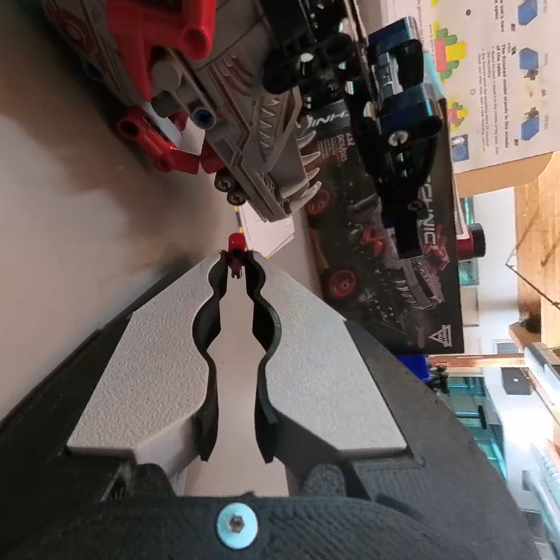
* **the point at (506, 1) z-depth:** 45 cm
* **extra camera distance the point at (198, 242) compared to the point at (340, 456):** 9 cm
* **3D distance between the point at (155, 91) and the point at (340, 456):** 10 cm
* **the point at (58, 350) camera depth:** 8 cm
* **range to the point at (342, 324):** 10 cm
